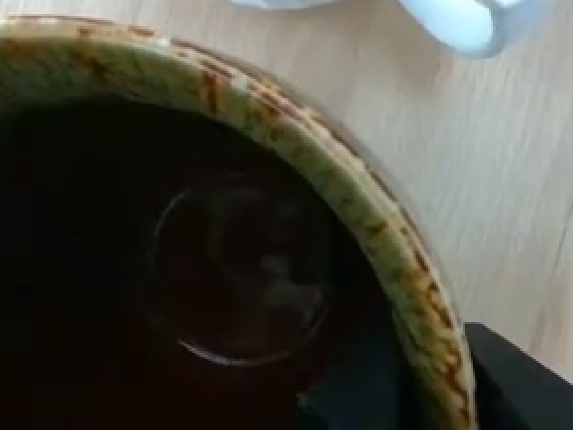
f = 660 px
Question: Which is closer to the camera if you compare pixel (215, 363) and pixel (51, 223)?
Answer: pixel (51, 223)

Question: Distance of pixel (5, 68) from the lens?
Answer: approximately 83 millimetres

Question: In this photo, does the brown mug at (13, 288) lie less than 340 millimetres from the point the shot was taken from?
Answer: yes

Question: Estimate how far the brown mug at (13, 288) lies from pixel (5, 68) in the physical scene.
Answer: approximately 67 millimetres

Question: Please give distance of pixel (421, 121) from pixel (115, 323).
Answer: approximately 131 millimetres

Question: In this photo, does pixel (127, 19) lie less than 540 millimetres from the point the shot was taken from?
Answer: yes

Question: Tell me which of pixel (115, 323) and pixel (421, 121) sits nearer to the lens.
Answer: pixel (115, 323)

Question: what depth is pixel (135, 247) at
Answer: approximately 182 millimetres

